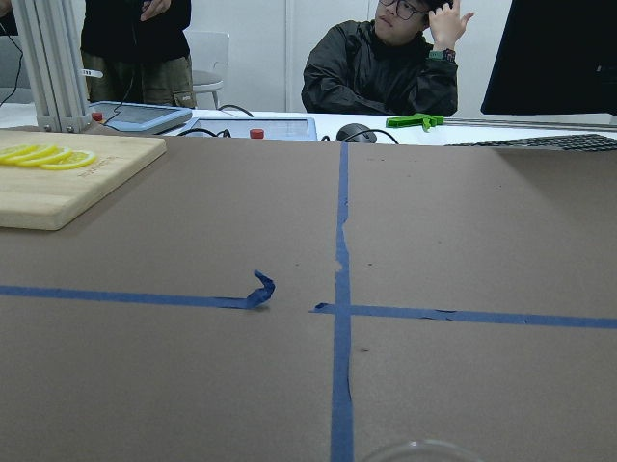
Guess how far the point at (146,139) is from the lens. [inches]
Looks like 22.4 in.
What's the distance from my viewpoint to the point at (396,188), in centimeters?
Estimated at 48.5 cm.
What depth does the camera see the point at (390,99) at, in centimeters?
133.6 cm, roughly.
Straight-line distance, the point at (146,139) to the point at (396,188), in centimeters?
roughly 32.2 cm
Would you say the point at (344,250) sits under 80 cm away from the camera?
Yes.
